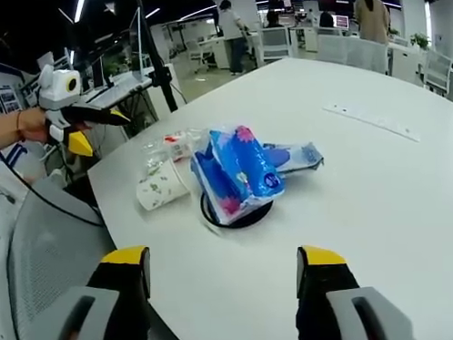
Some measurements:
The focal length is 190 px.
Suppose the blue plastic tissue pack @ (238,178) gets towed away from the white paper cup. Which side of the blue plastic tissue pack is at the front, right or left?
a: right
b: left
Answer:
a
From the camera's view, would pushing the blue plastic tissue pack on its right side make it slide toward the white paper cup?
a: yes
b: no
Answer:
a
